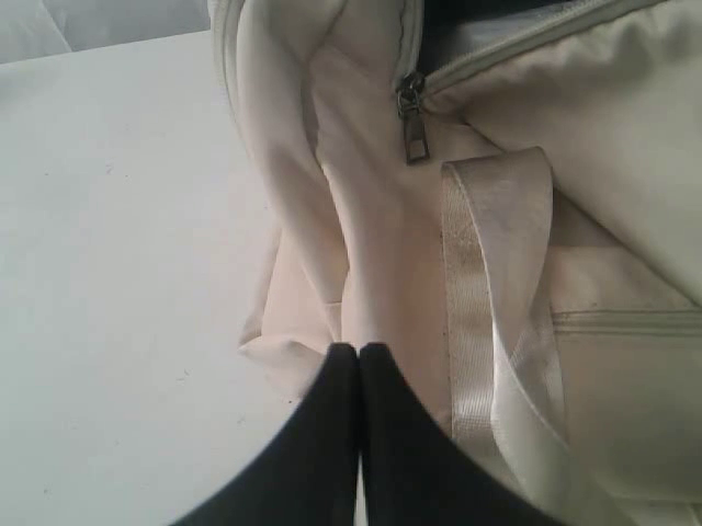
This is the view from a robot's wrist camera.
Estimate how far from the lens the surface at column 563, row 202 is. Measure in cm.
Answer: 22.3 centimetres.
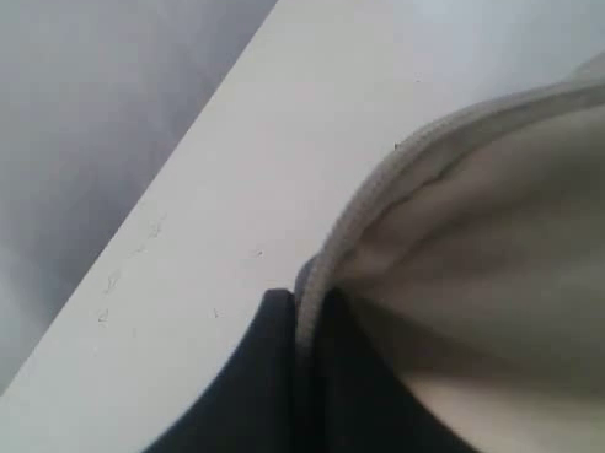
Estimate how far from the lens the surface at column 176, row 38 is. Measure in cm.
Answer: 52.5 centimetres.
